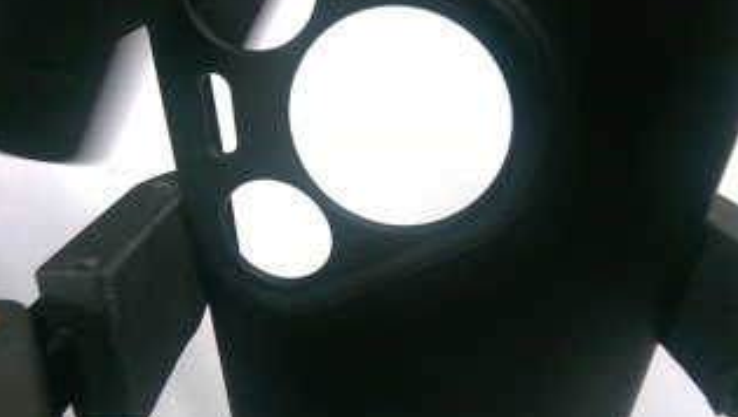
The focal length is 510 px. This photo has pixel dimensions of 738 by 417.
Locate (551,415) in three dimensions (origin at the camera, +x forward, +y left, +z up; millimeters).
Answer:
(91, -33, -37)

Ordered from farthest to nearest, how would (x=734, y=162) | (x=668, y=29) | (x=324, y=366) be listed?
(x=734, y=162), (x=324, y=366), (x=668, y=29)

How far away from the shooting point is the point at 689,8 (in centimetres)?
6.2

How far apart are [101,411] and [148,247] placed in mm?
24

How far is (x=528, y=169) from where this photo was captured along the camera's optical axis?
0.239 ft

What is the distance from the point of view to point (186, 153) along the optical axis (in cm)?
8.3

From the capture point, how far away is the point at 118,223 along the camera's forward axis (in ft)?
0.256

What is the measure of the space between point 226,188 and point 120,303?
0.024m

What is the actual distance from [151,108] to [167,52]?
314 millimetres

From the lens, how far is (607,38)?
6.5 cm

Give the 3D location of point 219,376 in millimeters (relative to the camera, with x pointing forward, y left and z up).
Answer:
(233, 68, -76)

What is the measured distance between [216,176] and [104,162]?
292 millimetres

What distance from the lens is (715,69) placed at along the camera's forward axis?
6.5 cm

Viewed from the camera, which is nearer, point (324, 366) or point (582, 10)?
point (582, 10)

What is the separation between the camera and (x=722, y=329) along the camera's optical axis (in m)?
0.074

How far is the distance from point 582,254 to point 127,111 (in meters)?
0.361

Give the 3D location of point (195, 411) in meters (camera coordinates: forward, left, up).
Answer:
(0.224, 0.076, -0.089)

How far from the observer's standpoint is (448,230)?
0.080 m

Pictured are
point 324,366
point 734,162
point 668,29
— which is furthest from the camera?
point 734,162

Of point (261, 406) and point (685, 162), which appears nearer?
point (685, 162)

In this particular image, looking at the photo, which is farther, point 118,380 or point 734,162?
point 734,162

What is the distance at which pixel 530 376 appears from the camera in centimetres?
8.7
